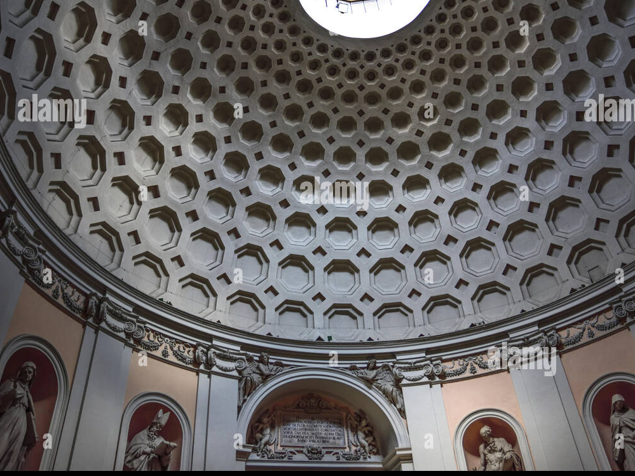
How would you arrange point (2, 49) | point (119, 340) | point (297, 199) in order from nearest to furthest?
point (2, 49) < point (119, 340) < point (297, 199)

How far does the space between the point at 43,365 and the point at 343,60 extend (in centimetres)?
1481

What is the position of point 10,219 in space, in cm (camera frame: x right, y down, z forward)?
(-677, -41, 1171)

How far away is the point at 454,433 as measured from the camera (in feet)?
51.9

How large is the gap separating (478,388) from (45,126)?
14.8m

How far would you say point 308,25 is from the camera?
19503 millimetres

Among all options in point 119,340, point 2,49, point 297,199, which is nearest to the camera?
point 2,49

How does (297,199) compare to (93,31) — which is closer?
(93,31)

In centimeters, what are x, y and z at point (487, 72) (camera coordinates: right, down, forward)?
(642, -627, 1928)

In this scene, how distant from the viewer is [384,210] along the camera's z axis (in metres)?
20.8

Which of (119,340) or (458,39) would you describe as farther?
(458,39)

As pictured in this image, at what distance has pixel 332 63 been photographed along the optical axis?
67.0ft

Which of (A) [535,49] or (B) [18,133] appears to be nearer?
(B) [18,133]

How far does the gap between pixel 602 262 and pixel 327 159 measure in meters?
10.7

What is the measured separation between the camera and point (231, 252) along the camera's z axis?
18963 mm

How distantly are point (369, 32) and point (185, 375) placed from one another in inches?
579

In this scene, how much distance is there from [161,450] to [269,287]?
6.79 m

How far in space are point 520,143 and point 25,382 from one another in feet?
56.3

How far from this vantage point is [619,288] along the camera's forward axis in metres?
15.2

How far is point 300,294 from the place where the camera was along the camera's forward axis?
19.2 meters

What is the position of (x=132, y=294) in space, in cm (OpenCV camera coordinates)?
(-530, 162, 1519)

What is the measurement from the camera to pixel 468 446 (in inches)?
617

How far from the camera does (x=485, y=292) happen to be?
733 inches
